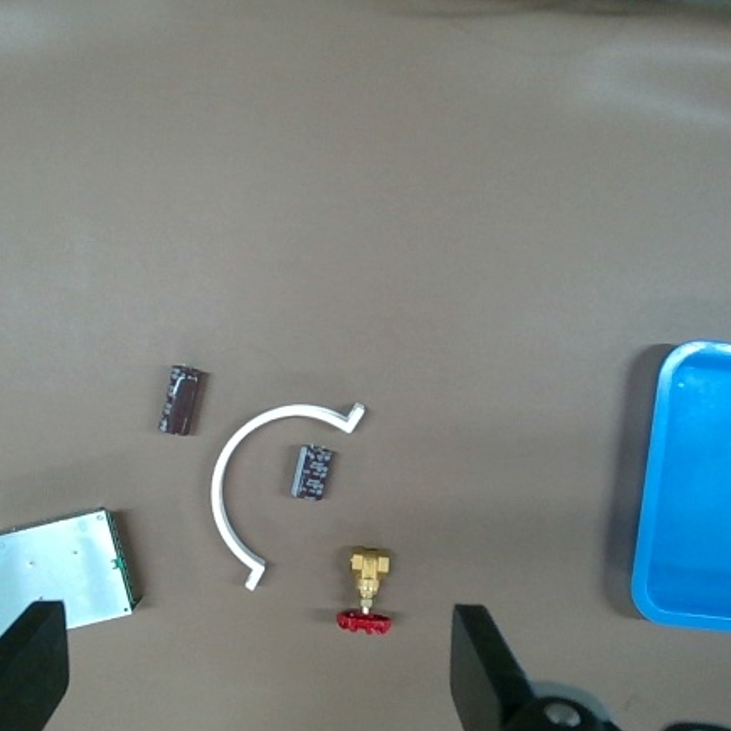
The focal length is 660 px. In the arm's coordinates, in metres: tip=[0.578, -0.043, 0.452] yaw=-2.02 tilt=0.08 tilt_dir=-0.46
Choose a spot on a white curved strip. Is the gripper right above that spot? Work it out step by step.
White curved strip: pixel (312, 411)
Going straight down, the gripper lands at: (290, 455)
Error right in the image ≈ 0.021 m
Error up in the image ≈ 0.041 m
Image right, in the arm's axes = (cos(yaw), sin(yaw)) = (cos(-2.02), sin(-2.02)) = (-0.434, -0.901)
Image up, in the arm's axes = (-sin(yaw), cos(yaw)) = (0.901, -0.434)
Move = error right · image right + error up · image up = 0.021 · (-0.434, -0.901) + 0.041 · (0.901, -0.434) = (0.028, -0.037) m
Goal = tip + move = (0.578, -0.043) + (0.028, -0.037) = (0.606, -0.080) m
Distance to move = √(0.028² + (-0.037)²) = 0.046 m
Lined up (within 0.02 m)? 0.046 ≥ 0.02, so no
